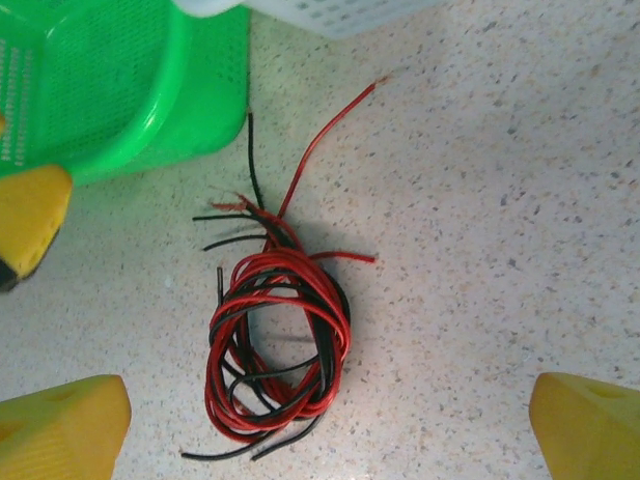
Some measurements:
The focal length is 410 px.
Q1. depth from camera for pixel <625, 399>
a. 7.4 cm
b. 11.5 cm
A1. a. 7.4 cm

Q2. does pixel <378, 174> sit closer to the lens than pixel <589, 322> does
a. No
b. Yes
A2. a. No

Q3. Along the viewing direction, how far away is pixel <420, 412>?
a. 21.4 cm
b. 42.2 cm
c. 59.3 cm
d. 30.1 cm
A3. a. 21.4 cm

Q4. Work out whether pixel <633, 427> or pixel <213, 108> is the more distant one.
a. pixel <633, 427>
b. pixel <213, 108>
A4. b. pixel <213, 108>

